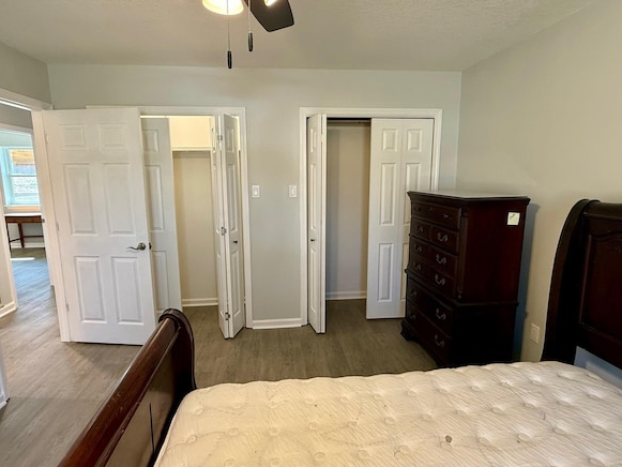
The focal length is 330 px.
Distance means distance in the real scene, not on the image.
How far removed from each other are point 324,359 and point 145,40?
2.78 meters

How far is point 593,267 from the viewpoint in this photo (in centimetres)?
164

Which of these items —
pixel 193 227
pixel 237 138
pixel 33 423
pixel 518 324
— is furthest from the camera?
pixel 193 227

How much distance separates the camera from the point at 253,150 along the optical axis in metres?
3.10

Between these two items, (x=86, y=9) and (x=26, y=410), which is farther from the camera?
(x=26, y=410)

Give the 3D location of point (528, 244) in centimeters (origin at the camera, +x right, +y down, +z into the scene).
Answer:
(156, 8, 243)

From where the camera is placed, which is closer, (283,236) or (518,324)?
(518,324)

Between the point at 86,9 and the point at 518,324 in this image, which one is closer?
the point at 86,9

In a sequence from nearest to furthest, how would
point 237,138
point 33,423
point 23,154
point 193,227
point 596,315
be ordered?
point 596,315, point 33,423, point 237,138, point 193,227, point 23,154

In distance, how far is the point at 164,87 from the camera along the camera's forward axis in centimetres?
291

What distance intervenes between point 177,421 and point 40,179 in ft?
9.22

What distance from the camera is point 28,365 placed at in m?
2.69

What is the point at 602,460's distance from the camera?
107 centimetres

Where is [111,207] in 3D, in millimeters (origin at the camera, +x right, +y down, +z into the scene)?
(-1728, -229, 2875)

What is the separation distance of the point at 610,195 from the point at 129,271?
3467mm

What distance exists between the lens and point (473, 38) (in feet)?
7.71

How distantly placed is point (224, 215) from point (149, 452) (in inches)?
79.5

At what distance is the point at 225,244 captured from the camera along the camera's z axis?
9.66 ft

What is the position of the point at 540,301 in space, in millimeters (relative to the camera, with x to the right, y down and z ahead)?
(1591, 471, 2350)

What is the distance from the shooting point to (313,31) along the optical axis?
2205 millimetres

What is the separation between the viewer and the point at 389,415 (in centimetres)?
125

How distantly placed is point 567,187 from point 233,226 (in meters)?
2.49

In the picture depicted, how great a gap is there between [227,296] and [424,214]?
1865 millimetres
